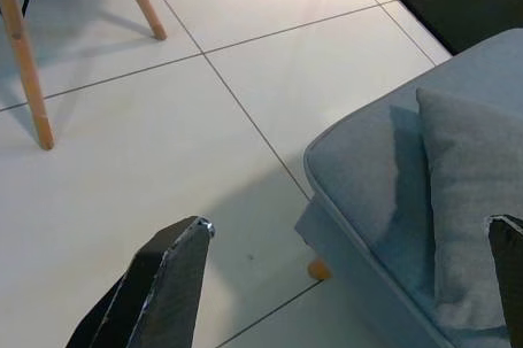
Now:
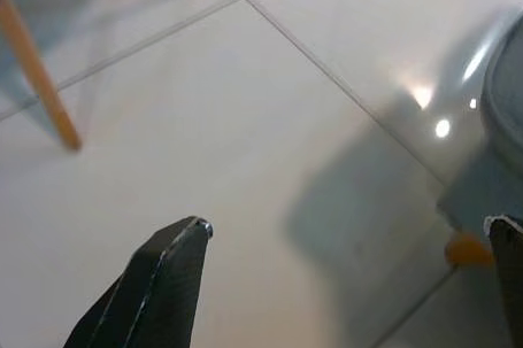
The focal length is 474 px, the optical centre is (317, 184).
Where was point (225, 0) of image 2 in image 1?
[188, 53]
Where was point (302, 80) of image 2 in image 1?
[234, 126]
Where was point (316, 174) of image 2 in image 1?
[230, 196]
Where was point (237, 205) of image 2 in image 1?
[165, 209]
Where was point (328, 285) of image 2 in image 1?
[221, 278]
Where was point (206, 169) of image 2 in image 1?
[146, 179]
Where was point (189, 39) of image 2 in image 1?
[152, 78]
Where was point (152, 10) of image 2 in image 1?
[128, 51]
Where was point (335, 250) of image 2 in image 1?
[231, 254]
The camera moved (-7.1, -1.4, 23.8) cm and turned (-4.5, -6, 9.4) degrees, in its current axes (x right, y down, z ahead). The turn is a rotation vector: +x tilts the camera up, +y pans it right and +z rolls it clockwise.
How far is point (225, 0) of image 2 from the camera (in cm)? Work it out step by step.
In image 1: (188, 53)
Lens distortion: small
Corrected for the turn = (188, 53) rotated by (4.5, 6, -9.4) degrees = (215, 35)
Parallax in y = 35 - 0 = 35 px
Pixels from centre = 35 - 184 = -149 px
Depth = (focal length × move down - pixels from centre × move ahead) / parallax = (474 × (-1.4) - (-149) × 23.8) / 35 = (-663.6 - (-3546.2)) / 35 = 2882.6 / 35 = 82.4 cm
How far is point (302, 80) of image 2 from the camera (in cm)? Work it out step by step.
In image 1: (234, 126)
Lens distortion: small
Corrected for the turn = (234, 126) rotated by (4.5, 6, -9.4) degrees = (272, 99)
Parallax in x = 272 - 302 = -30 px
Pixels from centre = 272 - 317 = -45 px
Depth = (focal length × move right - pixels from centre × move ahead) / parallax = (474 × (-7.1) - (-45) × 23.8) / (-30) = (-3365.4 - (-1071)) / (-30) = -2294.4 / (-30) = 76.5 cm
